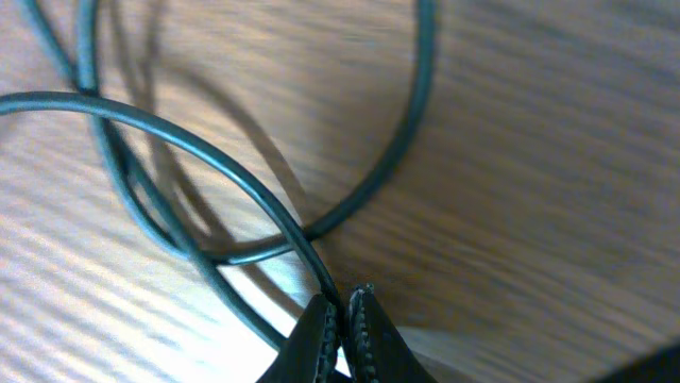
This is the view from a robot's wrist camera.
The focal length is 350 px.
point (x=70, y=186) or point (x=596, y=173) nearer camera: point (x=596, y=173)
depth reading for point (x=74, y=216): 5 inches
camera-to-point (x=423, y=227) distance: 4 inches
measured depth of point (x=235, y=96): 4 inches
